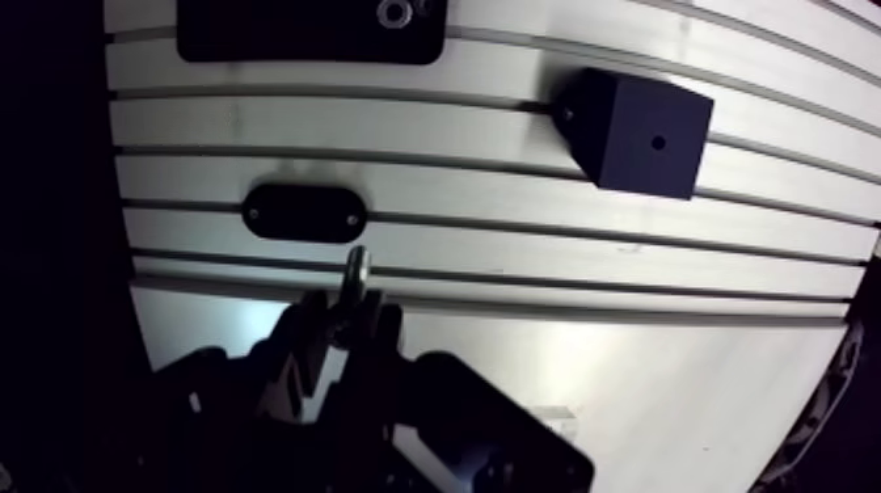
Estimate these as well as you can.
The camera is 37.7 cm above the work surface.
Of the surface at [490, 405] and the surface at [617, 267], the surface at [617, 267] is lower.
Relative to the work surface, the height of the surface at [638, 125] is 7.2 cm.
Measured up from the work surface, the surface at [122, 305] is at 2.1 cm.
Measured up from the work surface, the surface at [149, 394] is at 29.5 cm.
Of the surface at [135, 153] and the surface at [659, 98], the surface at [659, 98] is higher.
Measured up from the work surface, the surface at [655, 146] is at 7.2 cm.
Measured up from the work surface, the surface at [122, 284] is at 1.6 cm.
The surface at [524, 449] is 30.7 cm above the work surface.
